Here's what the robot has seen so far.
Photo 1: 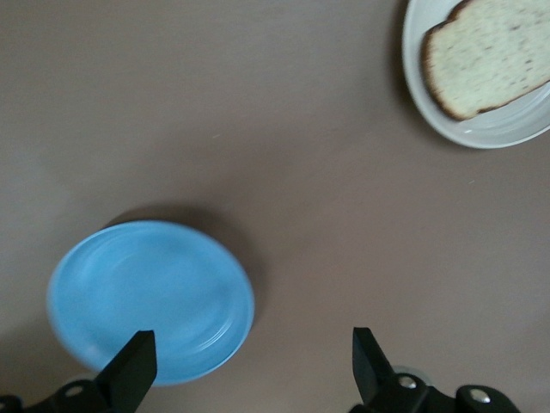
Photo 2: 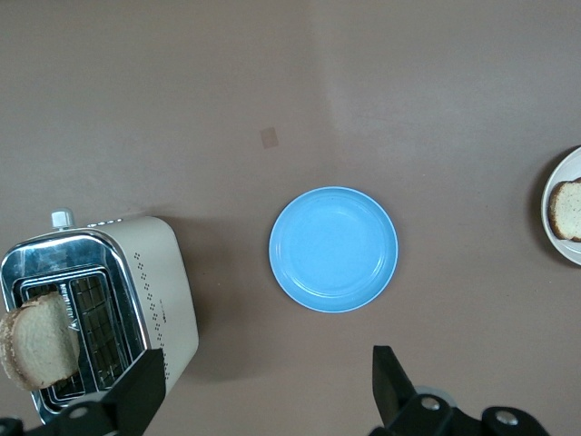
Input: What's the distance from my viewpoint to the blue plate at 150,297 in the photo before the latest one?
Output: Its depth is about 35 cm.
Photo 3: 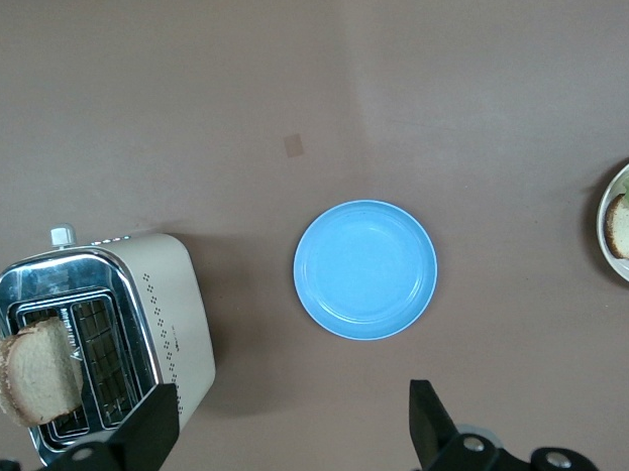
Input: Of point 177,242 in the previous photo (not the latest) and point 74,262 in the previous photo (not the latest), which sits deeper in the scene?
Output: Point 177,242 in the previous photo (not the latest).
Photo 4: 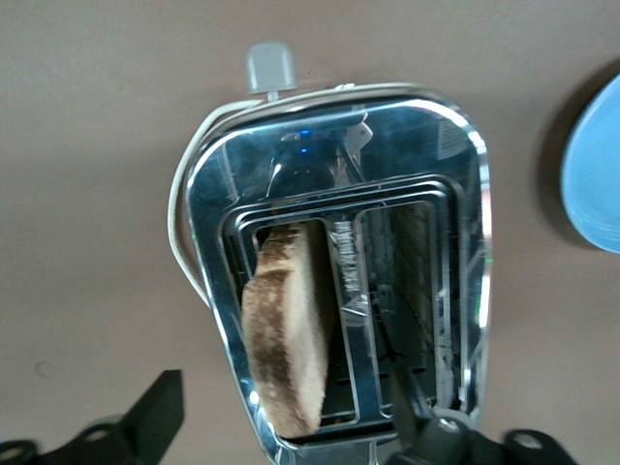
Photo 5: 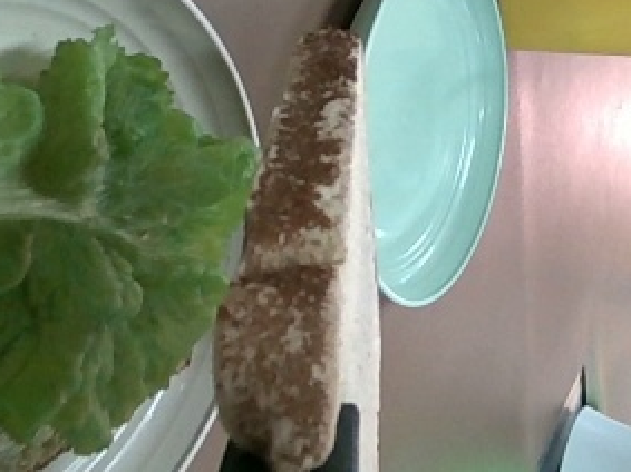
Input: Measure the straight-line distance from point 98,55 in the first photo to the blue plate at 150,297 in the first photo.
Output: Roughly 24 cm.
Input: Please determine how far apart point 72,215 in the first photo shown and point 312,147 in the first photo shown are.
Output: Best guess: 24 cm.
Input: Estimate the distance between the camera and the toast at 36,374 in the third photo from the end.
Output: The toast at 36,374 in the third photo from the end sits about 39 cm away.
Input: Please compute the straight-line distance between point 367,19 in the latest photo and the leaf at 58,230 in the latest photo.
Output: approx 23 cm
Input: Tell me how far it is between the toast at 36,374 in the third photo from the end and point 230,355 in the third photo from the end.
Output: My estimate is 25 cm.
